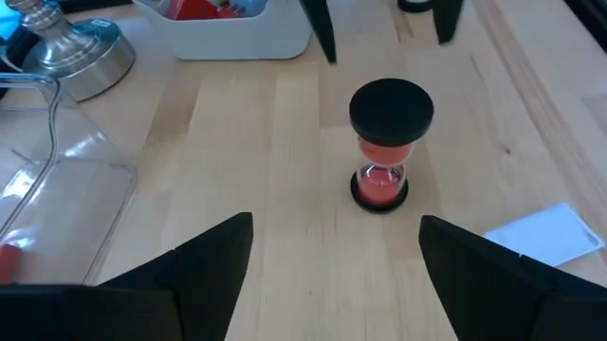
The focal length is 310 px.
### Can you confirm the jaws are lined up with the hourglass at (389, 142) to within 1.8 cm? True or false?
False

